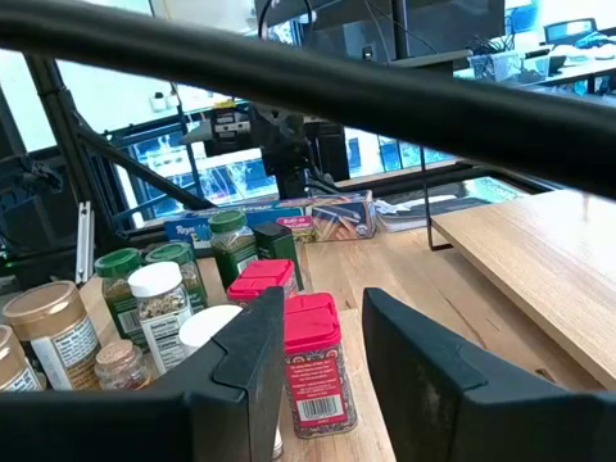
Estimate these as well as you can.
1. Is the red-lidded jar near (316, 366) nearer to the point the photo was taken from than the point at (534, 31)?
Yep.
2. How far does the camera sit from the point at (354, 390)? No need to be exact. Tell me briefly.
1 foot or so.
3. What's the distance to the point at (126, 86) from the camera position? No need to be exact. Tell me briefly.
10 feet.
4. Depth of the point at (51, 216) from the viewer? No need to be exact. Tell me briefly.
Around 8 feet.
